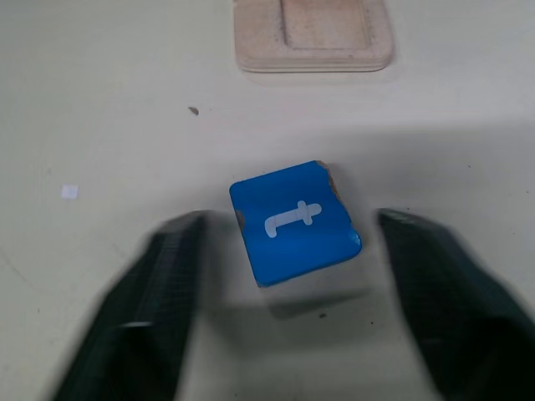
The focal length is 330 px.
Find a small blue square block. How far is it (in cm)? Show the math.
Location: (298, 231)
Opposite edges: (281, 170), (311, 270)
Size in the image = √((311 - 281)² + (270 - 170)²) = 104 px
Actual size ≈ 3.1 cm
Distance = focal length × actual size / size in the image = 330 × 3.1 / 104 = 9.8 cm
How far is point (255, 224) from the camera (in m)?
0.092
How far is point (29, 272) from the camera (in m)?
0.094
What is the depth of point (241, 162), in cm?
10.8
